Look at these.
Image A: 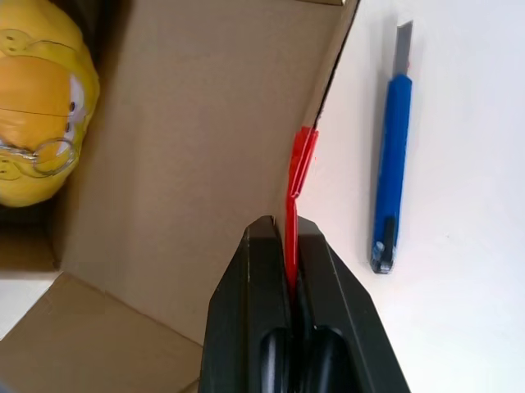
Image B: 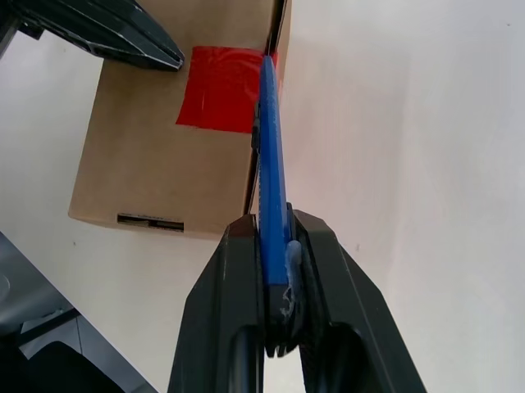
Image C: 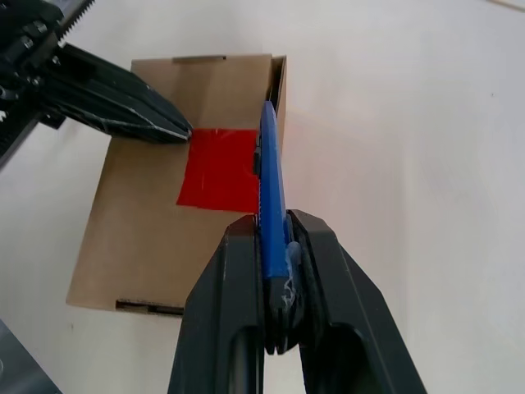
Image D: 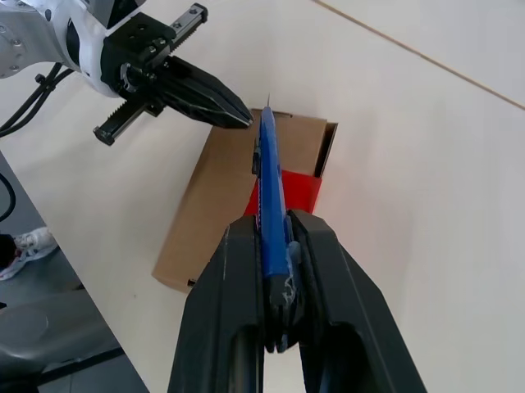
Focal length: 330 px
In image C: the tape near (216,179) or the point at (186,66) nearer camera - The tape near (216,179).
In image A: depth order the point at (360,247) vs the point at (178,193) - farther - The point at (360,247).
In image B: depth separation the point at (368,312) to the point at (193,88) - 0.08 m.
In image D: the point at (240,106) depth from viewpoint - 0.22 m.
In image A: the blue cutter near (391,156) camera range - 0.20 m.
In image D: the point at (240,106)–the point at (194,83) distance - 0.03 m.
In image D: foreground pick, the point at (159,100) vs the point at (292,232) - The point at (292,232).
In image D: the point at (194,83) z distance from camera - 0.22 m.
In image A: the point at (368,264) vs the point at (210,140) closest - The point at (210,140).
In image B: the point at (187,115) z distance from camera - 0.14 m.
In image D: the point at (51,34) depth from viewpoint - 0.22 m.
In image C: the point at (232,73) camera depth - 0.17 m.
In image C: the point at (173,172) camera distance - 0.15 m.
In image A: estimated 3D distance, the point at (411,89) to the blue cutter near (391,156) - 0.05 m.
